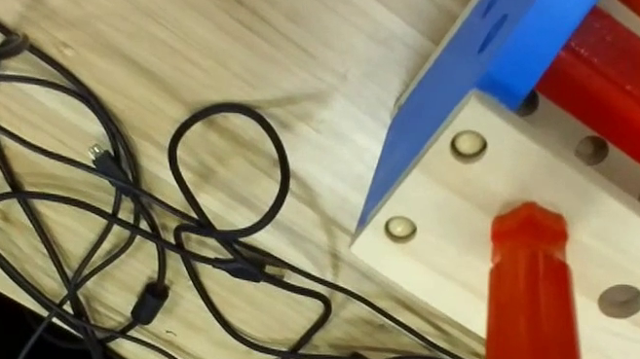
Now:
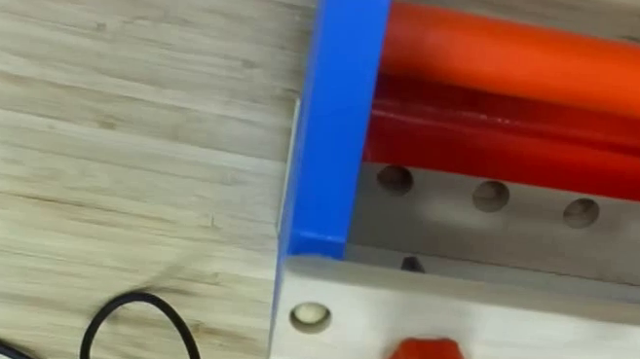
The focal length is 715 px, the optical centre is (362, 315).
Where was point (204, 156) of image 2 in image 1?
[371, 7]
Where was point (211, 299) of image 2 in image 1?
[305, 142]
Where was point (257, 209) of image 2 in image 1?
[390, 77]
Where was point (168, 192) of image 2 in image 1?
[322, 25]
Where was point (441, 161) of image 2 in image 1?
[568, 101]
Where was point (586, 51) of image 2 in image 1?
out of view
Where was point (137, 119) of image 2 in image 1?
out of view
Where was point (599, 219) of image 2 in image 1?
out of view
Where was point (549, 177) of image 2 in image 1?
out of view
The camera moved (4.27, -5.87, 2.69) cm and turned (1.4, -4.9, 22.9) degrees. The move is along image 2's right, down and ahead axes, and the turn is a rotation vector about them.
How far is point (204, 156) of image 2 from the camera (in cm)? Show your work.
In image 1: (371, 7)
Lens distortion: small
With the camera's turn undone = (371, 7) rotated by (-1.4, 4.9, -22.9) degrees = (314, 36)
Disparity in y = 36 − 156 = -120 px
Pixels from centre = 36 − 315 = -279 px
Depth = (focal length × move down − pixels from centre × move ahead) / disparity = (715 × (-5.87) − (-279) × 2.69) / (-120) = (-4197.05 − (-750.51)) / (-120) = -3446.54 / (-120) = 28.7 cm
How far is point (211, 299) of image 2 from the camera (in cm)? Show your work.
In image 1: (305, 142)
Lens distortion: small
With the camera's turn undone = (305, 142) rotated by (-1.4, 4.9, -22.9) degrees = (306, 184)
Disparity in y = 184 − 299 = -115 px
Pixels from centre = 184 − 315 = -131 px
Depth = (focal length × move down − pixels from centre × move ahead) / disparity = (715 × (-5.87) − (-131) × 2.69) / (-115) = (-4197.05 − (-352.39)) / (-115) = -3844.66 / (-115) = 33.4 cm
